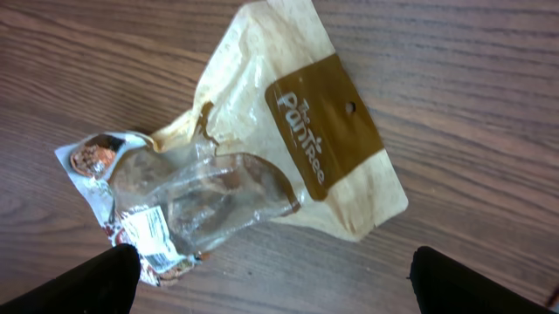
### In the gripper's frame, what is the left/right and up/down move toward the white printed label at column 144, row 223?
92 mm left, then 52 mm down

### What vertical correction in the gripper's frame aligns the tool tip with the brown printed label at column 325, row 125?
20 mm up

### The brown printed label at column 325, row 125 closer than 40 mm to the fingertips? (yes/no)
no

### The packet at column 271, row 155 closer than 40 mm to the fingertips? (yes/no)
no

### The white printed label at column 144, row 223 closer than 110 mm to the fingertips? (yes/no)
no

